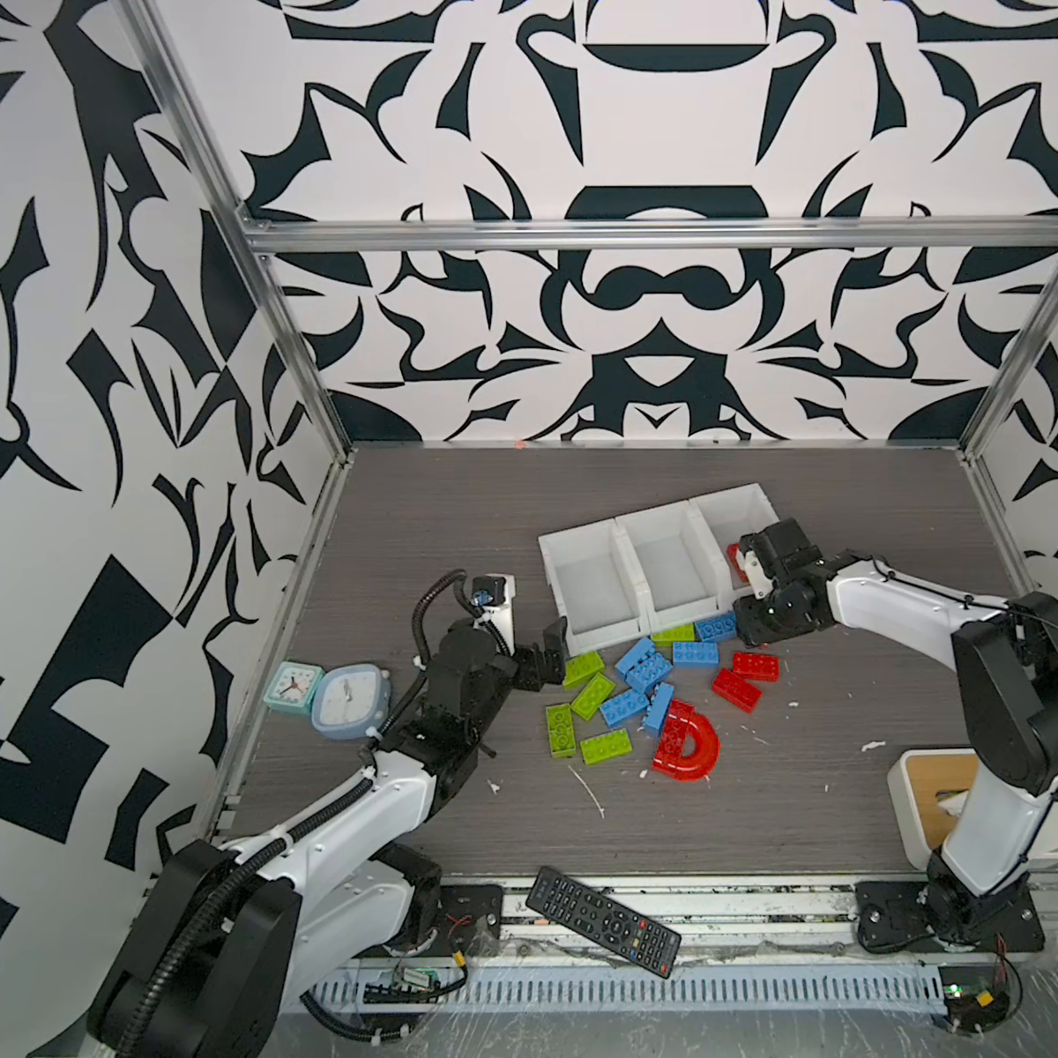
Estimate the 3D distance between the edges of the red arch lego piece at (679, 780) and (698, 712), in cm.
9.1
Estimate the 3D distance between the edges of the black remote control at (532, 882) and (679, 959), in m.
0.182
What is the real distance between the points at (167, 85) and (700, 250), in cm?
69.4
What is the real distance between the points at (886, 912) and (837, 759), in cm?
17.9
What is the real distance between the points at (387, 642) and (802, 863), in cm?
55.9
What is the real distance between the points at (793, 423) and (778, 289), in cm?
28.4
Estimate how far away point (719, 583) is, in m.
0.979
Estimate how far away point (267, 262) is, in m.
0.989
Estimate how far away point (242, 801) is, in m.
0.848
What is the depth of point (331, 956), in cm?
55.0
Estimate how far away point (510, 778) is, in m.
0.862
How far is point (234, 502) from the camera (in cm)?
96.5
